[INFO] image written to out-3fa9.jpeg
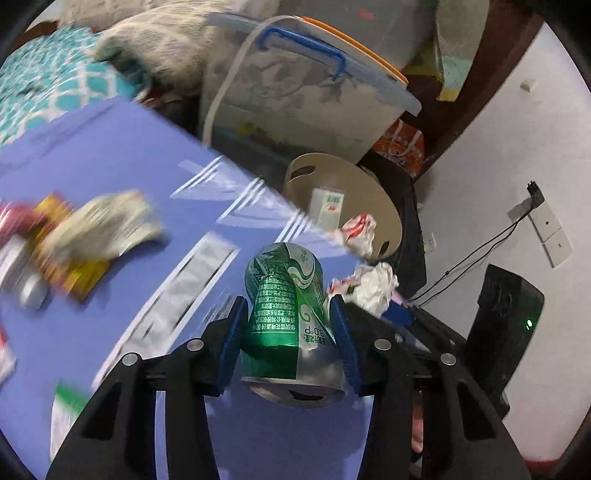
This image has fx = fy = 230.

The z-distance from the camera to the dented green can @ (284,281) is one hundred fifteen millimetres.
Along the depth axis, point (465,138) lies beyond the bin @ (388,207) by three hundred seventy-eight millimetres.
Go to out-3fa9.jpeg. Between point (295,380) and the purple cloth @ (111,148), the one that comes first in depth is point (295,380).
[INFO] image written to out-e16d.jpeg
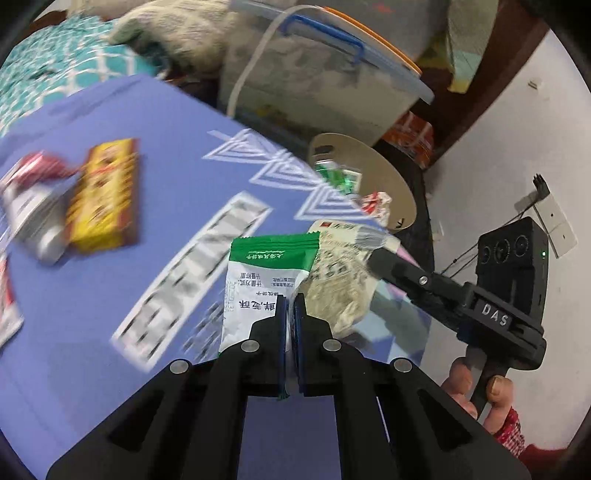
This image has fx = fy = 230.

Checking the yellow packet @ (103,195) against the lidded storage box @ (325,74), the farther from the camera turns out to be the lidded storage box.
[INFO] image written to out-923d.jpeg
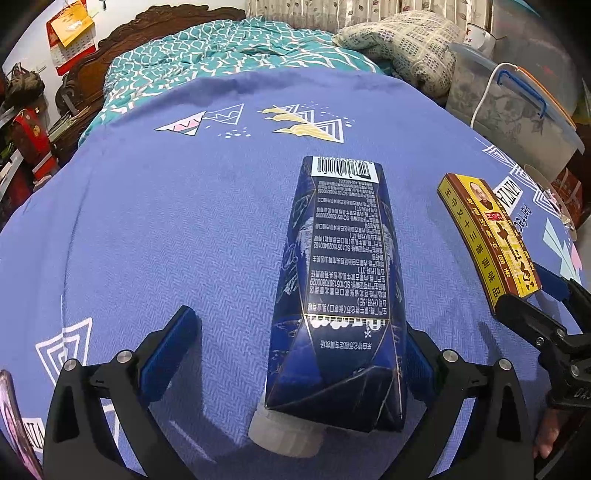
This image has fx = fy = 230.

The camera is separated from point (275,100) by three hundred nine millimetres.
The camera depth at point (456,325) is one hundred seven millimetres.
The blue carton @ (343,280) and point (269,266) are sixty-nine millimetres apart.
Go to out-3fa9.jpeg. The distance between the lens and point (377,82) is two hundred ninety millimetres.
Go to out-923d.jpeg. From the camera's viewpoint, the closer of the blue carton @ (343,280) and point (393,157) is the blue carton @ (343,280).
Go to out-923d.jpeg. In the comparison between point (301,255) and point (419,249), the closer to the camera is point (301,255).
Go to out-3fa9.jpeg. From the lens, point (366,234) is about three hundred sixty-eight millimetres away.
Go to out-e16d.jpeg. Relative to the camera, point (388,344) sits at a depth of one hundred eighty-seven millimetres.
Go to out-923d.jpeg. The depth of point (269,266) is one hundred thirty-three millimetres.
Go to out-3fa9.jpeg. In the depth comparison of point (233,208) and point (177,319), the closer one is point (177,319).
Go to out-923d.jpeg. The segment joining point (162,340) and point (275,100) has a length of three hundred sixty-two millimetres.
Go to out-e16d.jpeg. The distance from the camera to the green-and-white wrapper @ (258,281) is one hundred fifteen millimetres.
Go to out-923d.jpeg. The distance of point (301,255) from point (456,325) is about one hundred thirteen millimetres.
